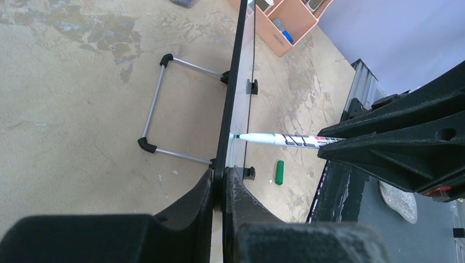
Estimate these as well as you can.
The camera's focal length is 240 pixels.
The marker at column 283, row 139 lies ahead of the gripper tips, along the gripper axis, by 4.4 centimeters.
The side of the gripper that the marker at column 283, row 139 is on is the right.
